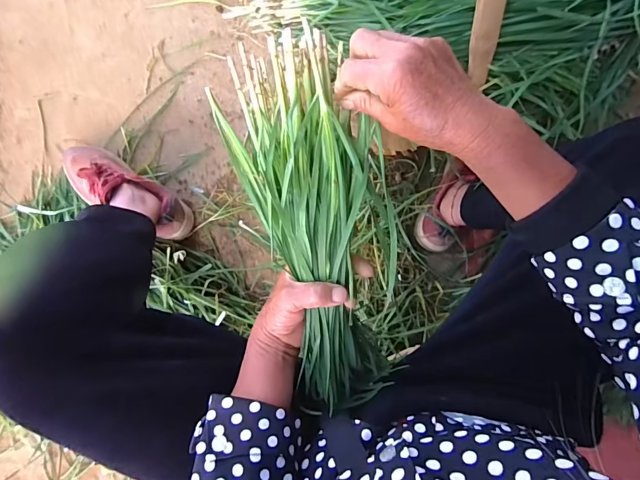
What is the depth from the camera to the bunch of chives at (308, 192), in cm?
40.5
